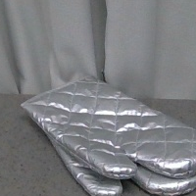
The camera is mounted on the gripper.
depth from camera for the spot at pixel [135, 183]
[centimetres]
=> Depth: 50.9 cm.
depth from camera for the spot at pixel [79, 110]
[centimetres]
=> Depth: 58.8 cm.
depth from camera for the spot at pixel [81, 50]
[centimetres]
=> Depth: 64.4 cm.
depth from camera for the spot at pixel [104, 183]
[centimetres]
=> Depth: 47.6 cm.
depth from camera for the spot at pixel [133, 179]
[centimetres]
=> Depth: 49.9 cm.
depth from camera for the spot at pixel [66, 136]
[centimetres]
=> Depth: 52.4 cm.
